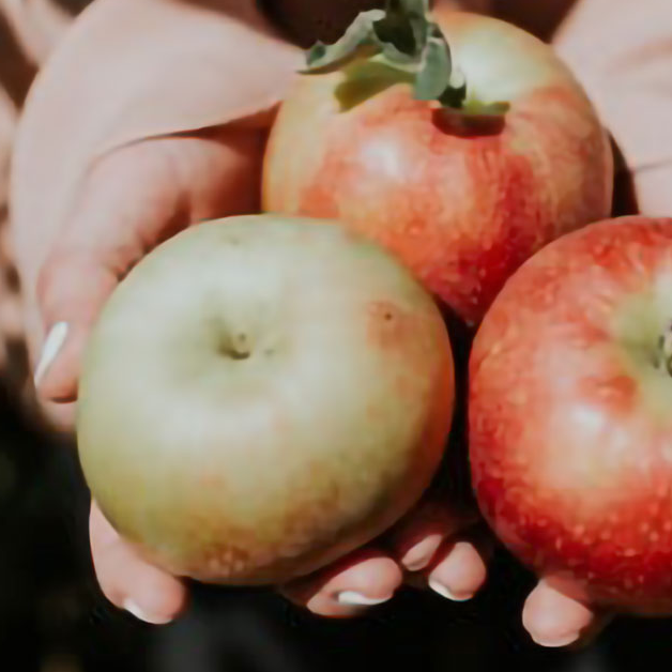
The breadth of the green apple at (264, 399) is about 7 cm.
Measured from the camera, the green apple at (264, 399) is 47 cm away.
